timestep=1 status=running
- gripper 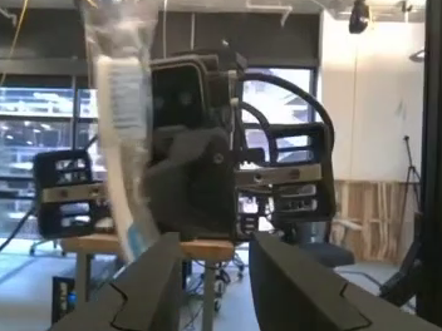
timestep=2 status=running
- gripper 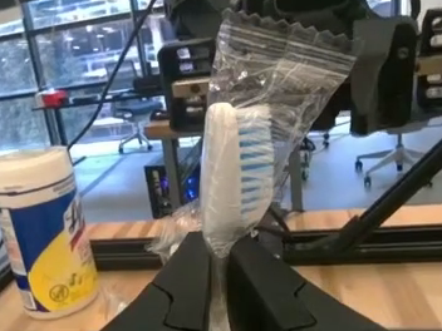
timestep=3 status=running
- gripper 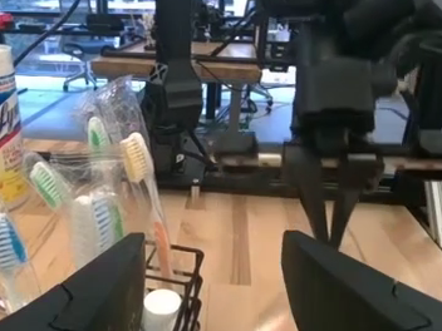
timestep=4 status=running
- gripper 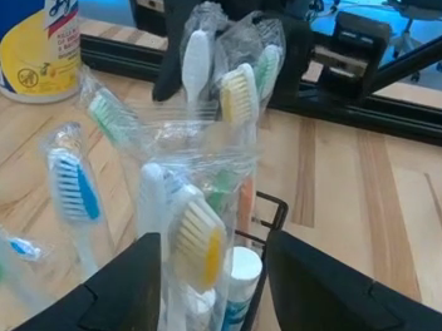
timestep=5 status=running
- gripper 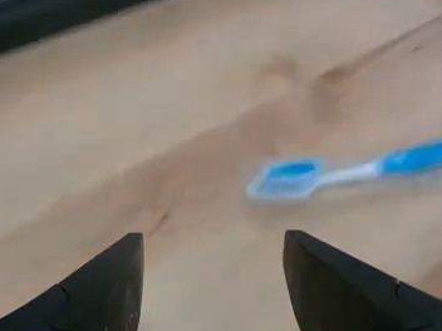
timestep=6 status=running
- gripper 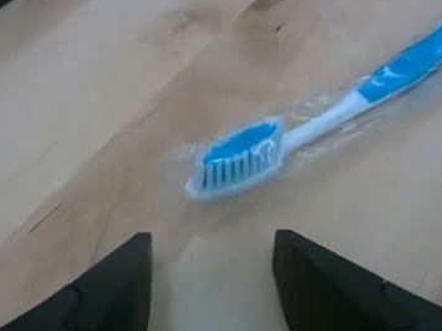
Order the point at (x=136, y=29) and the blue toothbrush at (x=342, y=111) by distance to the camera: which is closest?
the blue toothbrush at (x=342, y=111)
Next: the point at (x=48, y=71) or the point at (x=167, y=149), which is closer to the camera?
the point at (x=167, y=149)
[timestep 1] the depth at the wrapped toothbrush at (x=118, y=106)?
0.15 m
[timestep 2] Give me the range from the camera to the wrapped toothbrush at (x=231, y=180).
0.10 m
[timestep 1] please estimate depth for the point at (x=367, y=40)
4.53 m
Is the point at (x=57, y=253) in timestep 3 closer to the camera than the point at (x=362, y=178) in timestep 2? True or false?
true
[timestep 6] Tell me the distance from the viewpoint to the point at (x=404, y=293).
0.07 m
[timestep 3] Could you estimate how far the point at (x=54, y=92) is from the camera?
4.27 m
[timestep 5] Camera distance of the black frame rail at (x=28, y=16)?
0.20 m
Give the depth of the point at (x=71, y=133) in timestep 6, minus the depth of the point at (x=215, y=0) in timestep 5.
-0.12 m
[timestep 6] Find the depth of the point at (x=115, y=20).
0.17 m
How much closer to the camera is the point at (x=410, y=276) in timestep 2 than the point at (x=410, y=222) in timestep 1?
4.04 m
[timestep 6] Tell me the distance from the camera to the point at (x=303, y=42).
0.16 m
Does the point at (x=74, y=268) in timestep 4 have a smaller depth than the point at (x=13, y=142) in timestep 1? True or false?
true
